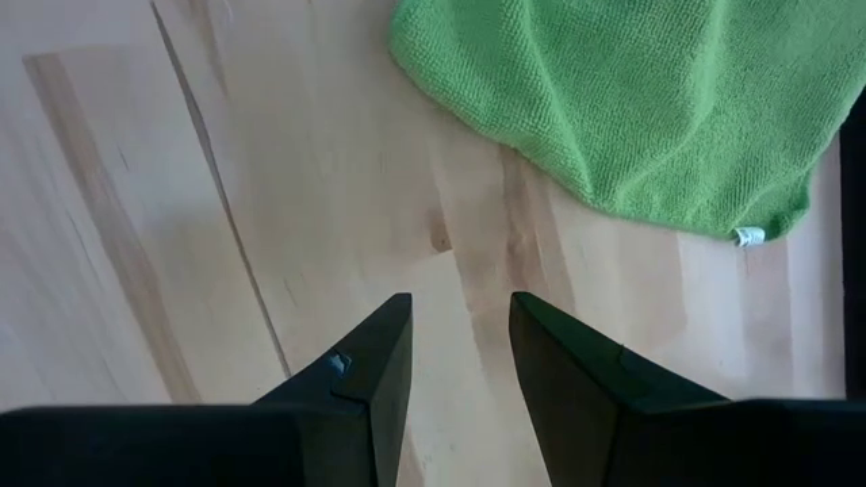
Find x, y, z, in m, such that the white tag is at the fingertip point plus (x, y, z) along the camera axes x right, y up, z forward.
(0.177, 0.023, 0.146)
